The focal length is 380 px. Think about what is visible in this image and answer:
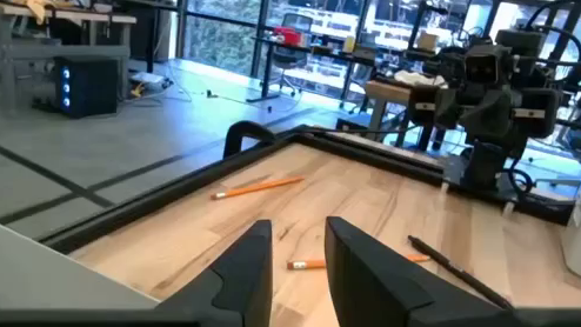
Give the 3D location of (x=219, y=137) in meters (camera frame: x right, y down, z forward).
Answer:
(-0.610, -0.224, 3.216)

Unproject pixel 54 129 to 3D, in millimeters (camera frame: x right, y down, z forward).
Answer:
(-1754, -250, 2699)

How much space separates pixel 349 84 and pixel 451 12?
44.81 inches

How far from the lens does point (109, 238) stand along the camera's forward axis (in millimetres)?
391

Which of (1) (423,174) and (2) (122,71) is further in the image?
(2) (122,71)

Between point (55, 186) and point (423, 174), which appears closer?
point (423, 174)

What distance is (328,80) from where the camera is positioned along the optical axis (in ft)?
14.094

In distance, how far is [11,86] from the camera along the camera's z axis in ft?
8.812

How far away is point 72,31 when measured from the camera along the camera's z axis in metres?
3.085

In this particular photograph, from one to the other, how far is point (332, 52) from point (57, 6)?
2.346 m

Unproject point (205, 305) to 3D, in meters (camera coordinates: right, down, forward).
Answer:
(-0.013, 0.022, 0.059)

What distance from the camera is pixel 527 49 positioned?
1.877ft

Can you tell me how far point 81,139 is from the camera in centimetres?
263.8

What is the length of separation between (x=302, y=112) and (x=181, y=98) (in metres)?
1.318

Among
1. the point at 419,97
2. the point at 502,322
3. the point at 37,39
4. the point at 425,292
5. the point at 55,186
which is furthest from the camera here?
the point at 37,39

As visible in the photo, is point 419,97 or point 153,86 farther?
point 153,86

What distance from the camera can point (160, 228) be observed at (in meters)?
0.427

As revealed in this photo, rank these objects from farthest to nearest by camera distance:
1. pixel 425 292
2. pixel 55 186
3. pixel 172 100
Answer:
pixel 172 100
pixel 55 186
pixel 425 292

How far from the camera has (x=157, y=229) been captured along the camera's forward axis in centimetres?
42.2

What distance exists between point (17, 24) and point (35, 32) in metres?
0.146

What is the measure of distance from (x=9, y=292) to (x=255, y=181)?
37.7 cm

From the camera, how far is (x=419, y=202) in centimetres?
64.0

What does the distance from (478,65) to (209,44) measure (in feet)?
15.054
